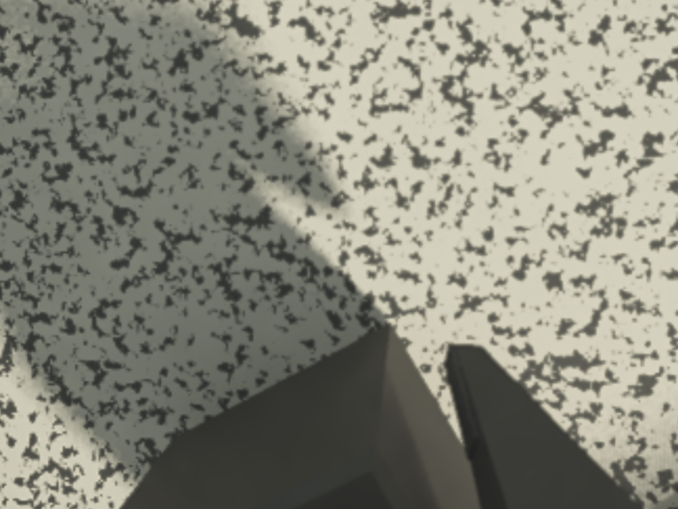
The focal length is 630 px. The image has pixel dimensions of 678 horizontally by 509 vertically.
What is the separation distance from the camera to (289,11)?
110mm

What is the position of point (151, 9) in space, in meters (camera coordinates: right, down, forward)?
(-0.036, -0.046, 0.113)

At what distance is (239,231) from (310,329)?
2.3cm

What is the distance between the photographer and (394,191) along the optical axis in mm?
114

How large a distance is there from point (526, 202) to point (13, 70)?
0.10 m

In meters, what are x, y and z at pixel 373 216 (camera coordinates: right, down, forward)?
(0.006, -0.007, 0.116)

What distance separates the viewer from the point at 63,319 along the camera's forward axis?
12.7 cm

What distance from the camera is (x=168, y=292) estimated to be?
0.12 metres

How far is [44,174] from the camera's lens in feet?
0.40

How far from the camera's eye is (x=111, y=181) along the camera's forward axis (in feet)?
0.39

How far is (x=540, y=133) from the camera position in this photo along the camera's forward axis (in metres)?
0.11

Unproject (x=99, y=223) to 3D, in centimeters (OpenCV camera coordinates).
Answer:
(-4.7, -0.6, 12.2)

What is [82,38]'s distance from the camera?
0.12m

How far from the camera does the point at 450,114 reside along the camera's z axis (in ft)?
0.36
